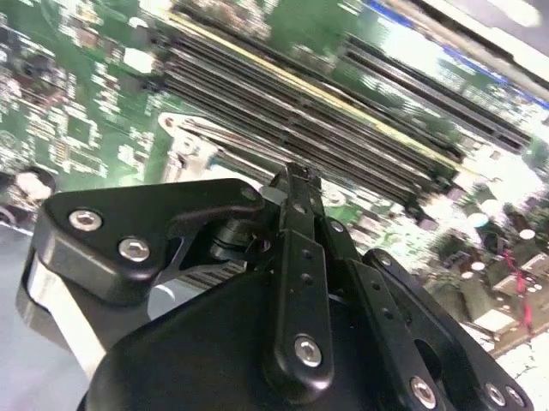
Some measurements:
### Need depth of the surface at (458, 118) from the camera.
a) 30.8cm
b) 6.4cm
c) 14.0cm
c) 14.0cm

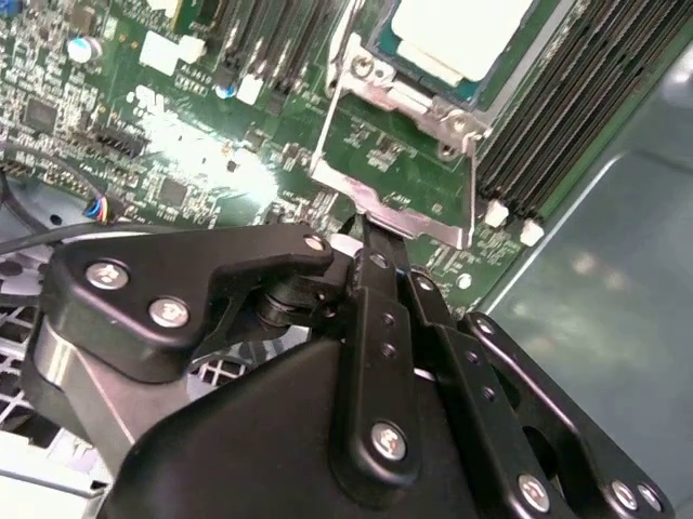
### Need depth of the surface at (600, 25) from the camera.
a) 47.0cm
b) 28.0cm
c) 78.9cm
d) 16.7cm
d) 16.7cm

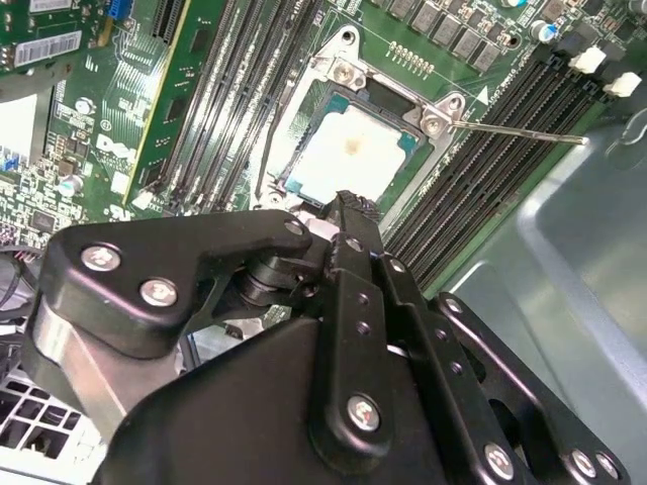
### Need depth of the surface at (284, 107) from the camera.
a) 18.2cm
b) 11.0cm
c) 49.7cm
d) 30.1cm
a) 18.2cm

